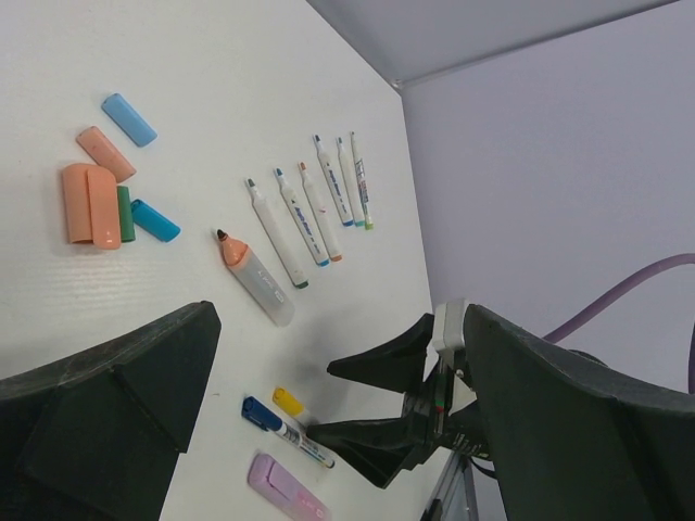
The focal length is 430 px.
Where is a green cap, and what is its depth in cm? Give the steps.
Position in the image: (124, 194)
Opposite edges: (121, 185), (128, 241)
Span in the image = sqrt((128 - 121)^2 + (241 - 185)^2) = 56 px
True span ≈ 3.0 cm
Distance = focal length * true span / span in the image = 430 * 3.0 / 56 = 23.0 cm
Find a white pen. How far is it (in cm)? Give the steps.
Position in the image: (312, 239)
Opposite edges: (276, 168), (326, 265)
Span in the image = sqrt((326 - 276)^2 + (265 - 168)^2) = 109 px
True span ≈ 10.9 cm
Distance = focal length * true span / span in the image = 430 * 10.9 / 109 = 43.0 cm
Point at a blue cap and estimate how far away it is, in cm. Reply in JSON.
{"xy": [254, 411], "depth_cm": 30.8}
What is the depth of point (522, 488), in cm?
9.9
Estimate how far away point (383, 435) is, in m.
0.318
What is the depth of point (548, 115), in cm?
76.7
